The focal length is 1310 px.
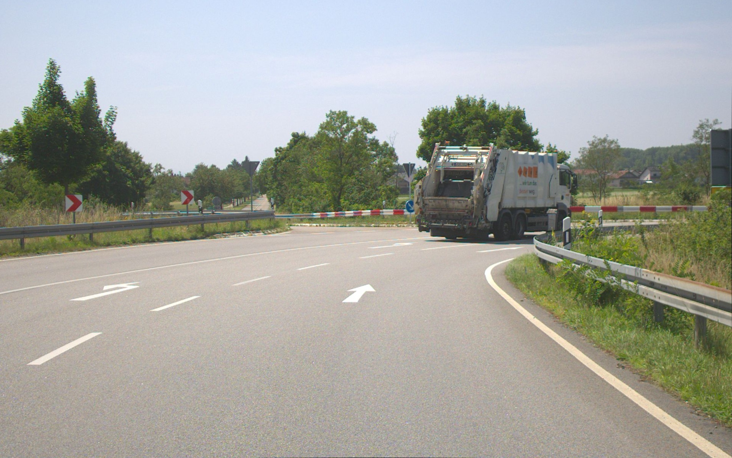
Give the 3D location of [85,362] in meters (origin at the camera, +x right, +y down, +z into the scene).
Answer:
(-2.61, 1.28, 12.25)

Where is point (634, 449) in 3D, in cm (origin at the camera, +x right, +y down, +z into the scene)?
(171, 142, 827)

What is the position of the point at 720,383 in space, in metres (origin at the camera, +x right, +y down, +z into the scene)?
(2.84, 1.25, 10.38)

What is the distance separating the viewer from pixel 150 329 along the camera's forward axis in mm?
15566

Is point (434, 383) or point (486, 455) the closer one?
point (486, 455)

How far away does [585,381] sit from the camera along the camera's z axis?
11.3 m

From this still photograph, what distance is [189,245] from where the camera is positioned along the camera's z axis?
130 ft

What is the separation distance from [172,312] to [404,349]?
5182 mm

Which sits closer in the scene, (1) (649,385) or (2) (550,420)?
(2) (550,420)

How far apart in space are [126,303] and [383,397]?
9.63 m

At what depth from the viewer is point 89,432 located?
8.61 m

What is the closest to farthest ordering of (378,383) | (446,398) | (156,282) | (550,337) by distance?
1. (446,398)
2. (378,383)
3. (550,337)
4. (156,282)

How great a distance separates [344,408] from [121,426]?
1.74 metres

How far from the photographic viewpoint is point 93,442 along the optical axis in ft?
27.3

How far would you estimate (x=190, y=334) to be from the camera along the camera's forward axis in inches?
583

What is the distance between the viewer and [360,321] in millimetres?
16694

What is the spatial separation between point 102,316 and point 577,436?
9.81m

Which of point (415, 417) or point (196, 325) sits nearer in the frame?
point (415, 417)

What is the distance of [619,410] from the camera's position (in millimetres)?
9811

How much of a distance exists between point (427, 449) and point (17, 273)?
66.5ft

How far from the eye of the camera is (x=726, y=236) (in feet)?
104

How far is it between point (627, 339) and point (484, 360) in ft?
5.96

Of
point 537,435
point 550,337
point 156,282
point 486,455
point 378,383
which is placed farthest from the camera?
point 156,282
